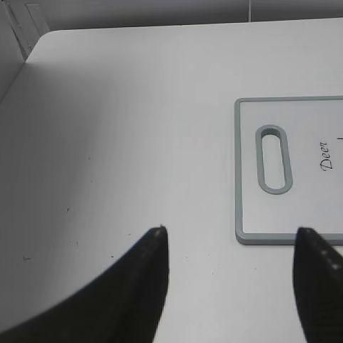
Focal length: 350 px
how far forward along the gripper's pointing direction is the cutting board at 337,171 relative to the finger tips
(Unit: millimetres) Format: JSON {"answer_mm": 290}
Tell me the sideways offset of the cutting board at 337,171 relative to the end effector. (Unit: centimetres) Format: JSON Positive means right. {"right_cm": 13.2}
